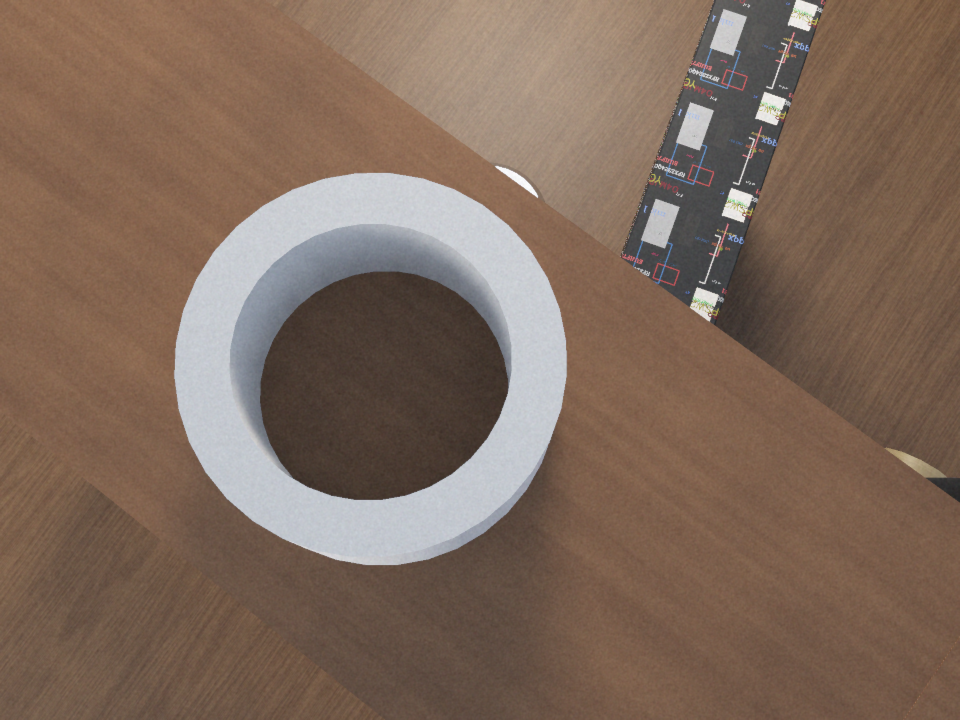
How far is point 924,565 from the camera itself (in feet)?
1.242

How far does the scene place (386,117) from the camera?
0.407 metres

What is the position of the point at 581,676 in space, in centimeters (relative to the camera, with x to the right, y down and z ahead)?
(3.0, 9.2, 37.2)

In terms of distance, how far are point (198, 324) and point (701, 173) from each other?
0.346 m

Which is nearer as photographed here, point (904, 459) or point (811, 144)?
point (904, 459)

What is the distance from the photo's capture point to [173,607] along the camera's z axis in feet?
2.844

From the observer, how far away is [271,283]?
14.11 inches

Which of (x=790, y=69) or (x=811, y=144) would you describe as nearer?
(x=790, y=69)

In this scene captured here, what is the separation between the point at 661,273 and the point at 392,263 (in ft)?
0.832

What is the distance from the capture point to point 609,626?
0.375m

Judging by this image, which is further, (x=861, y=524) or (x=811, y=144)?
(x=811, y=144)

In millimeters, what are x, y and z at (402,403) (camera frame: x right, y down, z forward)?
(-24, 13, 389)

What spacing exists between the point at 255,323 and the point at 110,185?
0.079 m

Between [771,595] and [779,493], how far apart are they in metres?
0.030

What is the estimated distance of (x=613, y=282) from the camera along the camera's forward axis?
0.396 m

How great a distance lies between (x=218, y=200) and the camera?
1.319 ft

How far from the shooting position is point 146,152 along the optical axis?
15.95 inches
